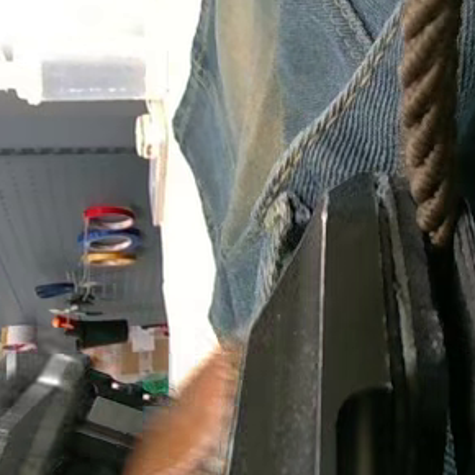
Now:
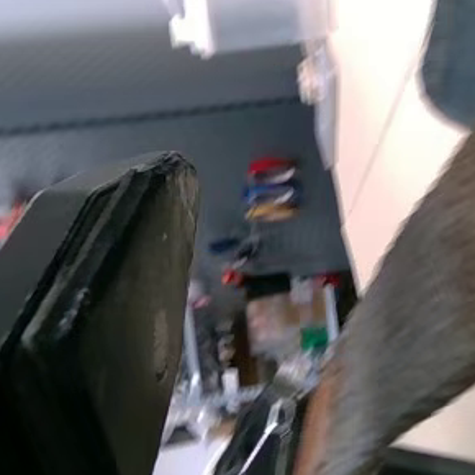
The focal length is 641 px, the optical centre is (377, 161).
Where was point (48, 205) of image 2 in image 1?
on the gripper
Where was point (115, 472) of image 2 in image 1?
on the gripper
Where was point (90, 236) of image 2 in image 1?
on the gripper
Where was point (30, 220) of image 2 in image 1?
on the gripper
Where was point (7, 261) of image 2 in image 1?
on the gripper
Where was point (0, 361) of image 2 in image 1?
on the gripper
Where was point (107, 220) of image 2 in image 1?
on the gripper
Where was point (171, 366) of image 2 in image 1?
on the gripper
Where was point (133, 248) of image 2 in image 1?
on the gripper
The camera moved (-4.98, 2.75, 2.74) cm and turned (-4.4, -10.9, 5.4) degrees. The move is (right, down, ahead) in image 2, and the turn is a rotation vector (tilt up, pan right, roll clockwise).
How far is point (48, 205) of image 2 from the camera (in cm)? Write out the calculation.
Same point in image 1: it moves with the camera, so can't triangulate
Depth by eye ≈ 7.0 cm
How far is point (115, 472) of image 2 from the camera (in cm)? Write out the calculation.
Same point in image 1: it moves with the camera, so can't triangulate
Depth by eye ≈ 6.5 cm
